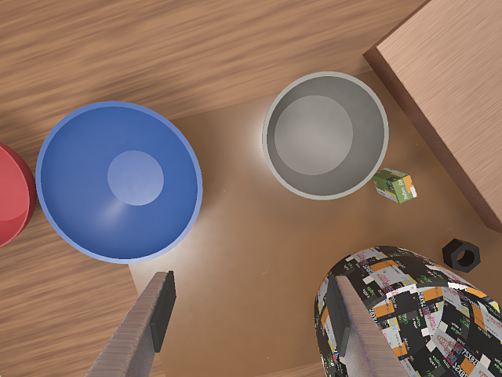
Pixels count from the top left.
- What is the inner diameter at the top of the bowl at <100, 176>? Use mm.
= 148
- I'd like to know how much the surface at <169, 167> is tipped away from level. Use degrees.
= 37
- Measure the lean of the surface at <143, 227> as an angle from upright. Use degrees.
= 49
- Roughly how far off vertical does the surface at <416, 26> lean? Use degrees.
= 90
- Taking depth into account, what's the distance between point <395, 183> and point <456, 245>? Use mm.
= 132
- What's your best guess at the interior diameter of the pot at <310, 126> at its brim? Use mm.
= 109
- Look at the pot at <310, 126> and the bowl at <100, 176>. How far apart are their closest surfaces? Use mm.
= 62
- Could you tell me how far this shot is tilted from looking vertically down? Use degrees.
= 11
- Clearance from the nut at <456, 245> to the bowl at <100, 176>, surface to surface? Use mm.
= 284
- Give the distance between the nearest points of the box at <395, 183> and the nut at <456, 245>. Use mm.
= 99
